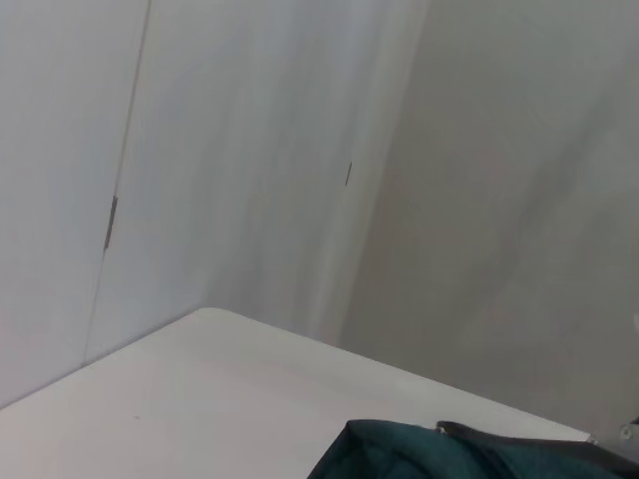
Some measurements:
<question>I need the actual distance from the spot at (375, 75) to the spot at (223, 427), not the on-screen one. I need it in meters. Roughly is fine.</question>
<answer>roughly 0.8 m</answer>
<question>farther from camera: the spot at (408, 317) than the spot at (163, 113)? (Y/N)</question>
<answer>Y</answer>
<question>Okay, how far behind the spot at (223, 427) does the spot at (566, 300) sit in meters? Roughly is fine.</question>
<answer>roughly 0.9 m</answer>
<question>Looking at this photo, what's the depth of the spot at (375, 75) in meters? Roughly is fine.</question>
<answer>roughly 1.2 m</answer>
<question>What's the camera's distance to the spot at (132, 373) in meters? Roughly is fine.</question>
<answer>roughly 0.6 m</answer>
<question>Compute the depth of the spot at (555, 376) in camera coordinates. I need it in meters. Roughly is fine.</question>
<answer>roughly 1.5 m</answer>
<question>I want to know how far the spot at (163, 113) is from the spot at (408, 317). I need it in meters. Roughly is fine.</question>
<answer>roughly 1.1 m</answer>
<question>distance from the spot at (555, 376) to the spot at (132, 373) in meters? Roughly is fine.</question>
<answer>roughly 1.1 m</answer>
